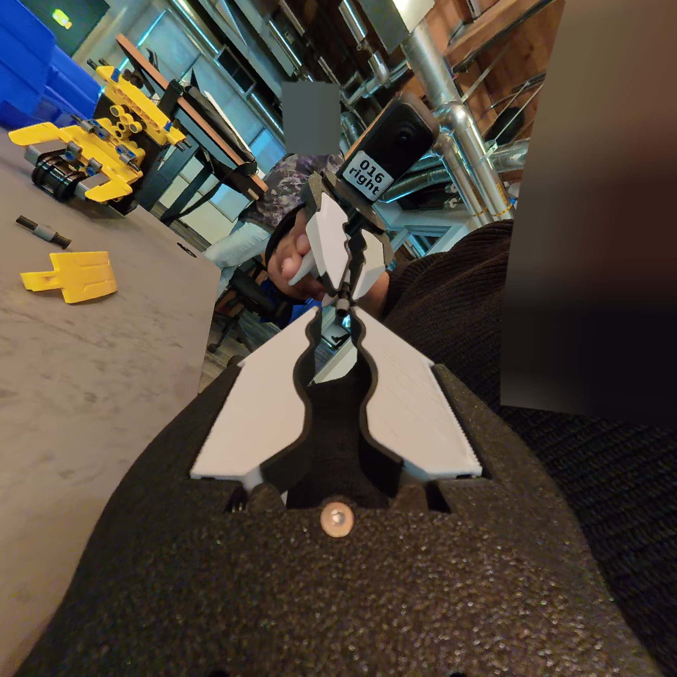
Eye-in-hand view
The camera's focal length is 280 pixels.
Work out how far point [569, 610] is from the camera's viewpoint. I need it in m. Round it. ~0.04 metres.
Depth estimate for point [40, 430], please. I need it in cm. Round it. ~9 centimetres.
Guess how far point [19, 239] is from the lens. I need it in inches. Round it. ~6 inches.
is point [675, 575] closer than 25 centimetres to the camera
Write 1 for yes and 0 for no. 1
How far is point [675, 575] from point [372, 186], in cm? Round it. ~29 centimetres.
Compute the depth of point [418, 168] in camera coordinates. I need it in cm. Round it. ~321 centimetres.
